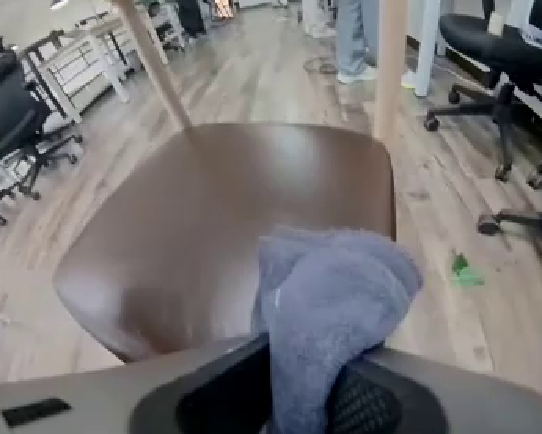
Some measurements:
Distance of the seat at column 223, row 214 from the lens in mm?
=> The seat at column 223, row 214 sits about 257mm away.
Which of the spot at column 399, row 27 or the spot at column 258, row 84 is the shorter distance from the camera?
=> the spot at column 399, row 27
Is the cloth at column 324, row 308 in front of the spot at column 393, row 392, as seen from the camera? Return a boolean.
=> false
Compute the depth of the spot at column 371, row 206 in camera coordinates. Report lengths in mm.
=> It's 219mm away.
